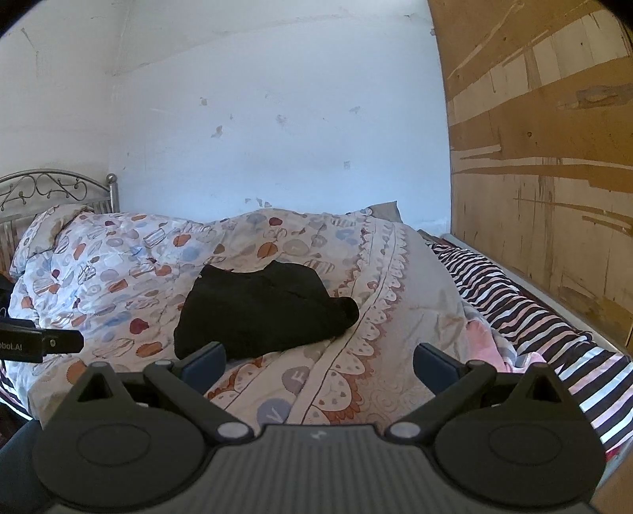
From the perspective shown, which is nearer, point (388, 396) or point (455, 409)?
point (455, 409)

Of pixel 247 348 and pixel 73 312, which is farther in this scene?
pixel 73 312

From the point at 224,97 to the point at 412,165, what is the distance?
3.916 feet

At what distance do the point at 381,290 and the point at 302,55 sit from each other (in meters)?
1.581

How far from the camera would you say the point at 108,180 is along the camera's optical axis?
1634mm

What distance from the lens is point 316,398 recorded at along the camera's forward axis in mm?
247

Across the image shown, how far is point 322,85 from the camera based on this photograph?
1.422 metres

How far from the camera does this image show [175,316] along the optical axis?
0.484 metres

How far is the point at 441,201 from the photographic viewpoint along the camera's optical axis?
60.79 inches

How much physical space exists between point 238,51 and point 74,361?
1.868 metres

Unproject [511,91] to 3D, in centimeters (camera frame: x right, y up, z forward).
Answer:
(65.2, 62.9, 68.8)

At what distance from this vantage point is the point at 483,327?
1.343ft

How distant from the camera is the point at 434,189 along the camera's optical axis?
1.530m

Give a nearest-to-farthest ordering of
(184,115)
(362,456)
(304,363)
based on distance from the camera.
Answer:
1. (362,456)
2. (304,363)
3. (184,115)

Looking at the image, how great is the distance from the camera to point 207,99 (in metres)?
1.492

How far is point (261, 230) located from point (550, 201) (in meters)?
0.861

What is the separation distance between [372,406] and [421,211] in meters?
1.526

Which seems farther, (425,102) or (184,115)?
(184,115)

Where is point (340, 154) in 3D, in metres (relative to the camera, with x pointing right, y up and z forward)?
(0.113, 0.678, 1.538)

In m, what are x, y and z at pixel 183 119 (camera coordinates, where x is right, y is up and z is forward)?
(-0.874, 1.004, 1.543)

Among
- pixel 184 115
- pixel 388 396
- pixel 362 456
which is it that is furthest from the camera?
pixel 184 115

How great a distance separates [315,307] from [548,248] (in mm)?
723

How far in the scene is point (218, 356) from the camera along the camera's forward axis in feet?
0.392
